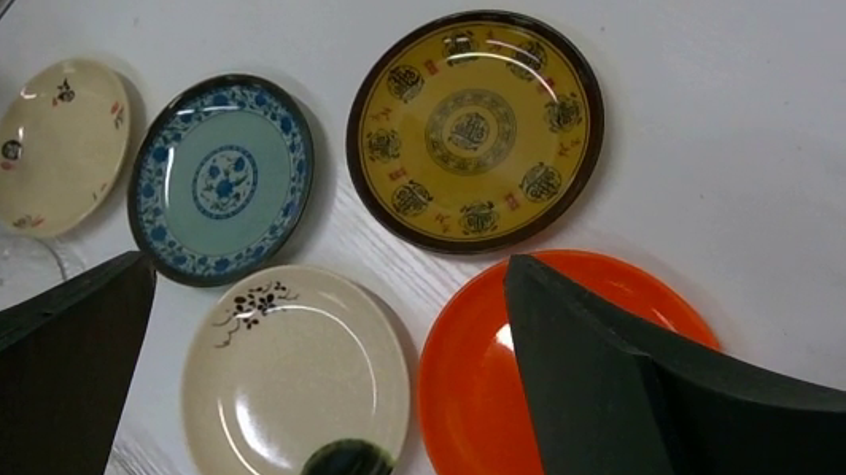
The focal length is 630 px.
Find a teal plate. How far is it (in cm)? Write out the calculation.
Location: (221, 173)
Endpoints: (187, 284), (256, 77)
Size in pixels = √((256 - 187)² + (284 - 77)²) = 218 px
Physical size ≈ 15.1 cm
Depth = focal length × physical size / size in pixels = 630 × 15.1 / 218 = 43.6 cm
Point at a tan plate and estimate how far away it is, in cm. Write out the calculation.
Location: (56, 158)
Endpoints: (17, 231), (101, 65)
Size in pixels = √((101 - 17)² + (231 - 65)²) = 186 px
Physical size ≈ 15.1 cm
Depth = focal length × physical size / size in pixels = 630 × 15.1 / 186 = 51.1 cm
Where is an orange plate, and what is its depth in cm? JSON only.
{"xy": [473, 409], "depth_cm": 33.3}
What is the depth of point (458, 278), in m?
0.361
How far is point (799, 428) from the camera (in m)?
0.051
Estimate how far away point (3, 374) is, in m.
0.087
